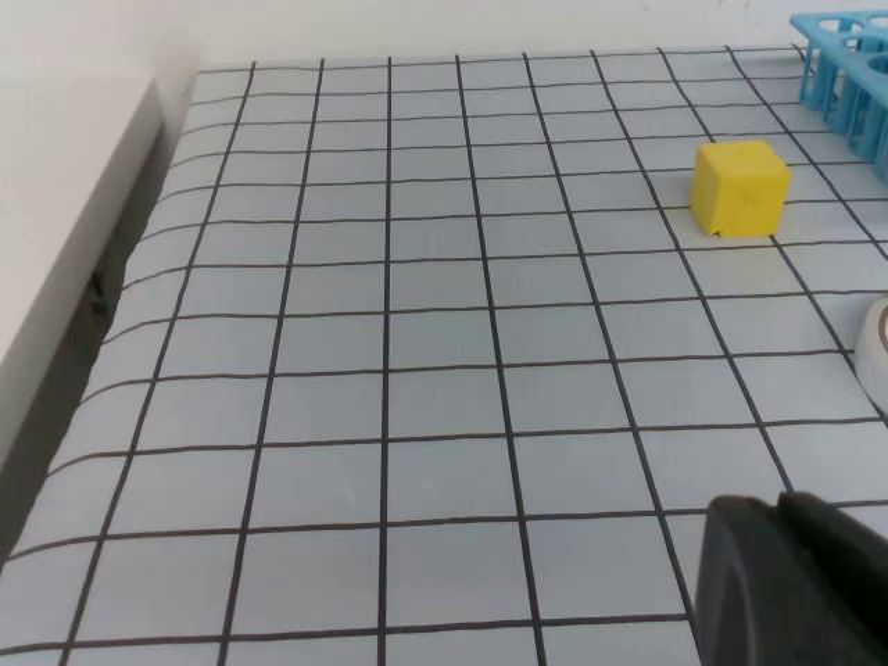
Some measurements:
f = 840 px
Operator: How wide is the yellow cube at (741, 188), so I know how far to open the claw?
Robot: 5.2 centimeters
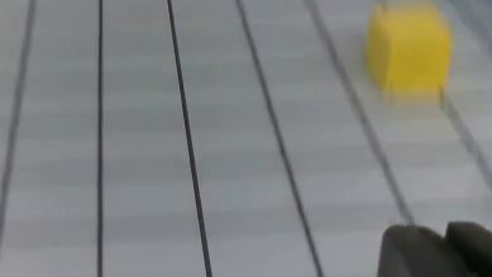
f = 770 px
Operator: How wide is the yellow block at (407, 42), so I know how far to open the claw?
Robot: 5.2 centimeters
